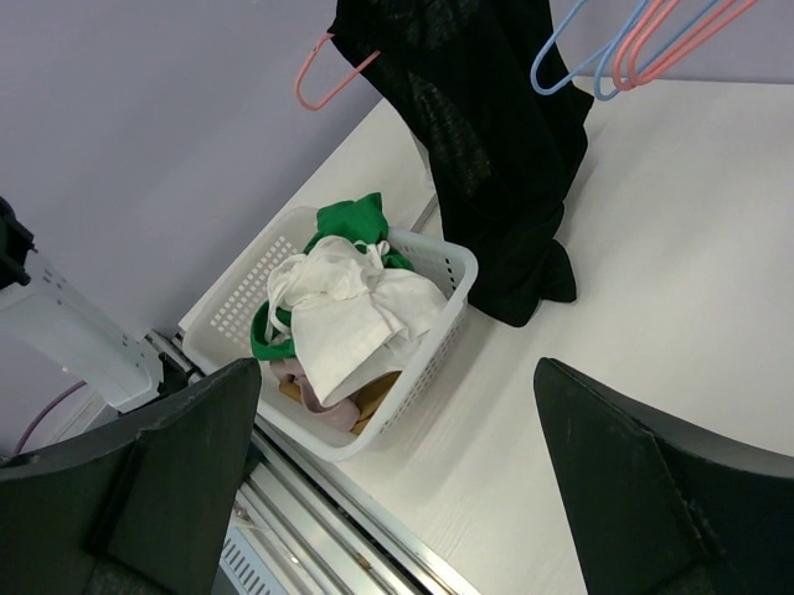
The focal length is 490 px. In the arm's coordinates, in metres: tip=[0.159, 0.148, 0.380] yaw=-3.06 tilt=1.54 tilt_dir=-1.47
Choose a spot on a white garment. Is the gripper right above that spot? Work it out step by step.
White garment: at (362, 315)
Spot straight below the gripper: (576, 569)
Error right in the image ~ -0.151 m
Error up in the image ~ 0.230 m
Image right, in the arm's axes = (cos(yaw), sin(yaw)) = (cos(-3.06), sin(-3.06)) = (-0.997, -0.082)
Image up, in the arm's axes = (-sin(yaw), cos(yaw)) = (0.082, -0.997)
Move = error right * image right + error up * image up = -0.151 * (-0.997, -0.082) + 0.230 * (0.082, -0.997) = (0.169, -0.217) m
Goal = tip + move = (0.159, 0.148) + (0.169, -0.217) = (0.328, -0.069) m
Distance to move = sqrt(0.169**2 + (-0.217)**2) = 0.275 m
Lined up (within 0.02 m)? 0.275 >= 0.02, so no
